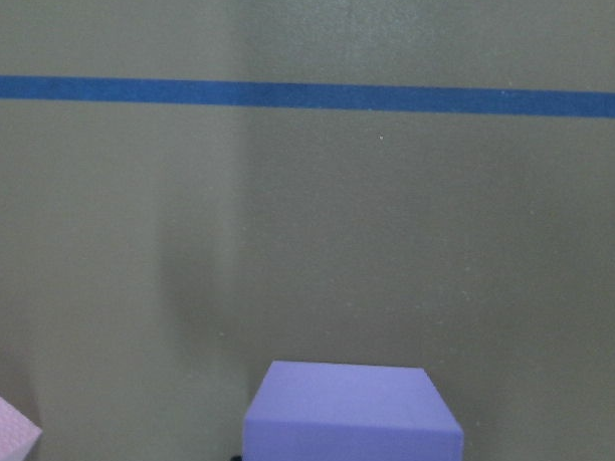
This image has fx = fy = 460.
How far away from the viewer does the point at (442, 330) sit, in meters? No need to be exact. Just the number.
0.19
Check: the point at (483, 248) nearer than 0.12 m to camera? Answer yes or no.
no
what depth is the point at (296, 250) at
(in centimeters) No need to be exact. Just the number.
19
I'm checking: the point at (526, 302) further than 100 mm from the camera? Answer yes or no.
yes
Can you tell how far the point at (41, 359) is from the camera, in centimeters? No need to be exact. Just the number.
20
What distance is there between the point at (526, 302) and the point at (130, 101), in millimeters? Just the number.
183
